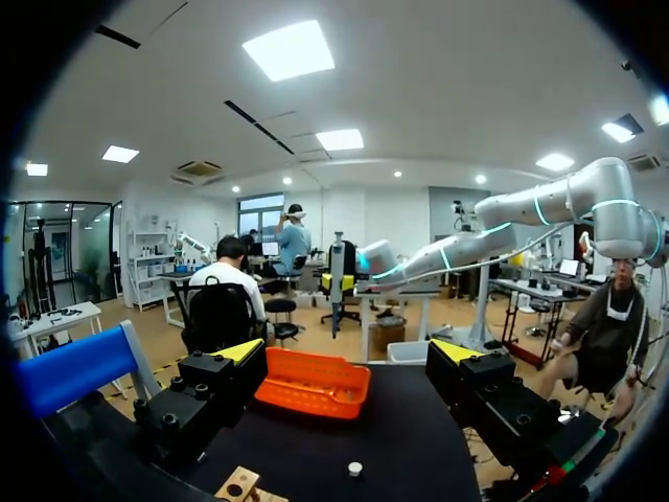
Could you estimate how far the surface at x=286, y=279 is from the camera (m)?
2.65 metres.
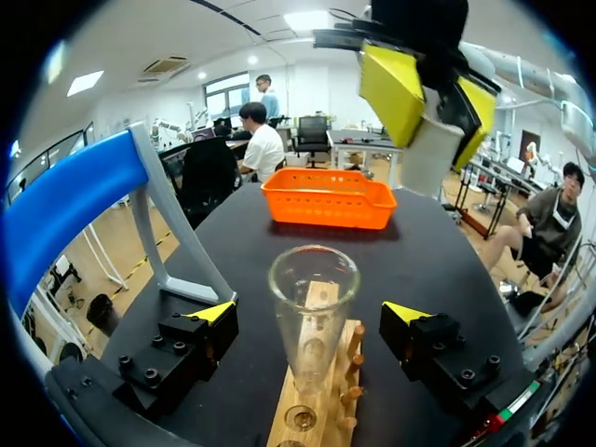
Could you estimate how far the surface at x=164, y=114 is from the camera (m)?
3.32 metres.
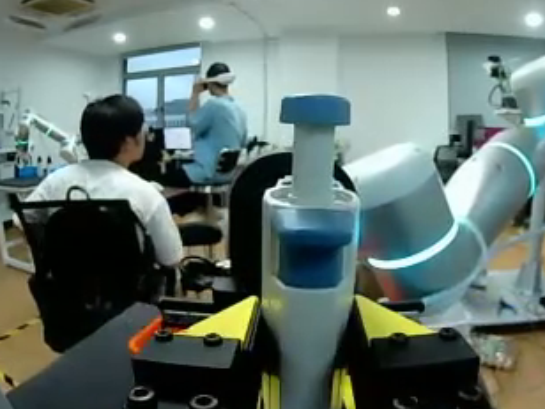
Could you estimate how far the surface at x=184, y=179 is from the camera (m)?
2.73 metres.
